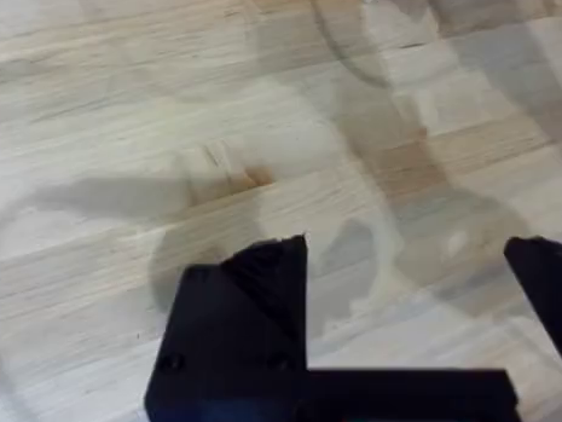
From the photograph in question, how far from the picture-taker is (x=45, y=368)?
0.330m

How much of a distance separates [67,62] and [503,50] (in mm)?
415

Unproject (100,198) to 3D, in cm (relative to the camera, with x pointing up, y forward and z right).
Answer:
(0.9, 34.4, -13.6)

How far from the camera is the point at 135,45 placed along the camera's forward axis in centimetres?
35.5

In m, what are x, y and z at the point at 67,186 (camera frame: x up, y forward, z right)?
(0.018, 0.338, -0.159)

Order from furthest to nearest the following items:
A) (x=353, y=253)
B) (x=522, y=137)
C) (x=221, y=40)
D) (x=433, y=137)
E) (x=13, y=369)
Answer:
1. (x=522, y=137)
2. (x=433, y=137)
3. (x=353, y=253)
4. (x=221, y=40)
5. (x=13, y=369)

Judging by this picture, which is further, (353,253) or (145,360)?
(353,253)

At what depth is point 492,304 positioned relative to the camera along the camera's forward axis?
43.9cm

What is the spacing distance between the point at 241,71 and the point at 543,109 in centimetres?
33.2

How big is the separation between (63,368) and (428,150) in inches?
14.28

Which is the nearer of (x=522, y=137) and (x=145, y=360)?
(x=145, y=360)

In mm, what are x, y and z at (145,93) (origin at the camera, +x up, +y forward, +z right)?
(93, 356, -106)

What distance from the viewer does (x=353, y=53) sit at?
1.332 feet

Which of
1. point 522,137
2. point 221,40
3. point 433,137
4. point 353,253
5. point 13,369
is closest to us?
point 13,369

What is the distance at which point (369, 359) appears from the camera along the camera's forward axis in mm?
399

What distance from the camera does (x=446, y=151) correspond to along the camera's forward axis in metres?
0.430

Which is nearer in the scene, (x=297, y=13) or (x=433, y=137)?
(x=297, y=13)

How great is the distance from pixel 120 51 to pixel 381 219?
262mm

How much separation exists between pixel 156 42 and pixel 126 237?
0.513ft

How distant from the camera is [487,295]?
437mm

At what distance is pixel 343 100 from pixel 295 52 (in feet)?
0.198

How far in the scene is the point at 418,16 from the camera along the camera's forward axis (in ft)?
1.400

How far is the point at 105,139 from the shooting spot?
0.347m
